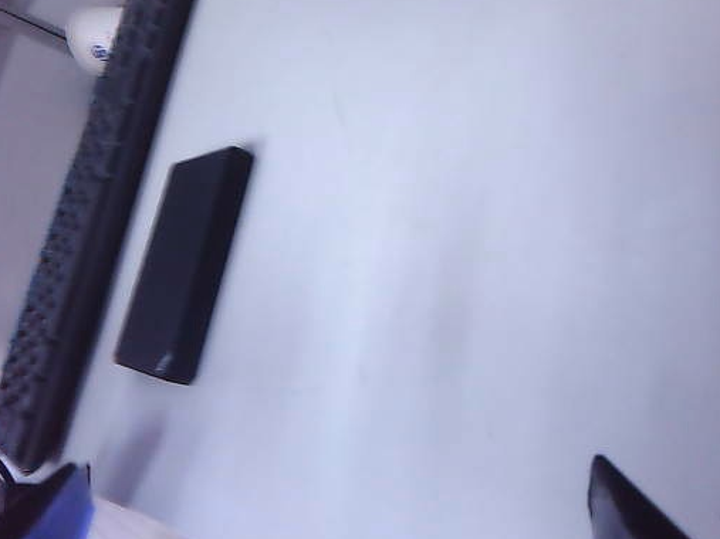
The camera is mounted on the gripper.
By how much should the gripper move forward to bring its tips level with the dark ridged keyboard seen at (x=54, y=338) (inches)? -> 10 in
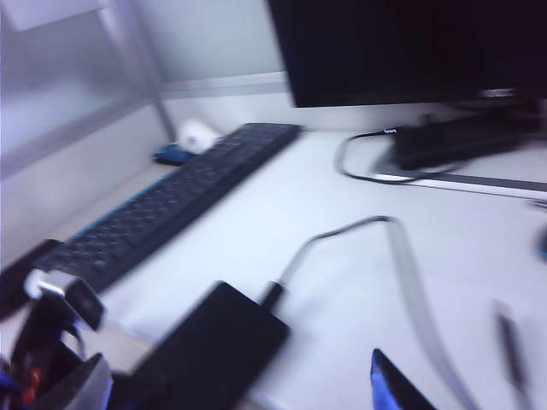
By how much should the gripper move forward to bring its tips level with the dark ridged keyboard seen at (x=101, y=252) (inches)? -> 13 in
